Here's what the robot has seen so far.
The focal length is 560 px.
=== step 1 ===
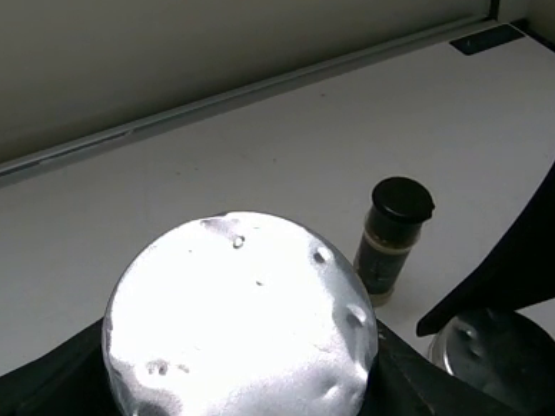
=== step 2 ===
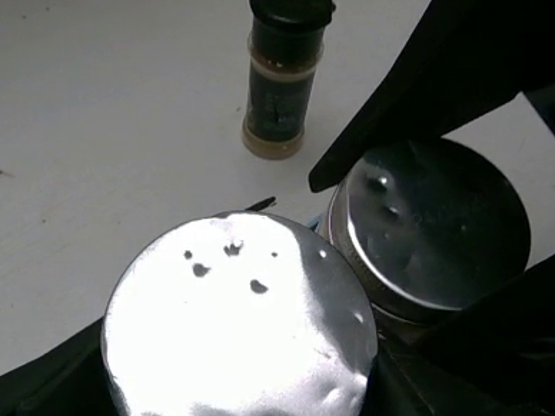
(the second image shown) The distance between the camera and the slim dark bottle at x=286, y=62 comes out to 30 cm.
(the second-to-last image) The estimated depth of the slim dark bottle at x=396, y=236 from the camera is 38 cm.
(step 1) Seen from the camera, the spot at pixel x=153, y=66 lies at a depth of 57 cm.
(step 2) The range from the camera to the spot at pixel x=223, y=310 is 11 cm.
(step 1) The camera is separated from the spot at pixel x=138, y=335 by 11 cm.
